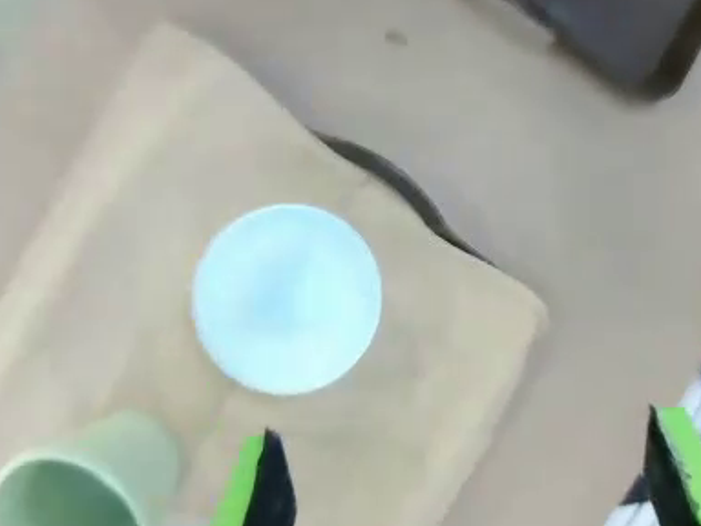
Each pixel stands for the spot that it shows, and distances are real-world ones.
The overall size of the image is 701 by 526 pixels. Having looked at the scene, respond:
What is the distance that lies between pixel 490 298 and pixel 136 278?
0.24 metres

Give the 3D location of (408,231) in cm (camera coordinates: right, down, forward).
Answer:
(3.9, -2.1, 44.7)

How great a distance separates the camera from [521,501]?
47.3 cm

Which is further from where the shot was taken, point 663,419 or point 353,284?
point 353,284

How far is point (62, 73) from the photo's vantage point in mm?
447

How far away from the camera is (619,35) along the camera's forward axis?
48.3 cm

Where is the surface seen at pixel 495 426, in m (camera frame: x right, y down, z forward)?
(0.105, 0.122, 0.472)

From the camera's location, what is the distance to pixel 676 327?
48.6cm

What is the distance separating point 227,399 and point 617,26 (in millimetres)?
416

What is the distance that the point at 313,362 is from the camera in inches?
15.91

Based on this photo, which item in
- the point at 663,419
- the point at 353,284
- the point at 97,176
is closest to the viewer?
the point at 663,419

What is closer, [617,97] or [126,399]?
[126,399]

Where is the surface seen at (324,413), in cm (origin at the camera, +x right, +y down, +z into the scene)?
(-2.0, 10.4, 45.3)

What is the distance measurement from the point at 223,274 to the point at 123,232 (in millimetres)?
91

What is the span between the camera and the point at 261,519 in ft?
0.39

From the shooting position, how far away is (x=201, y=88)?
43.3 centimetres

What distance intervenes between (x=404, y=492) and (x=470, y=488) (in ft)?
0.20

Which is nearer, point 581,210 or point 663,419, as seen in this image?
point 663,419

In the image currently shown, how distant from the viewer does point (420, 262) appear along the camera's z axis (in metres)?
0.45

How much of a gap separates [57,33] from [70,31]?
1.1 cm

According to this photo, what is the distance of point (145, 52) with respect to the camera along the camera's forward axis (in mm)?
452

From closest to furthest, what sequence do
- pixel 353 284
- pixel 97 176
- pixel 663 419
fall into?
pixel 663 419 → pixel 353 284 → pixel 97 176

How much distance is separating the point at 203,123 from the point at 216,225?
70 mm
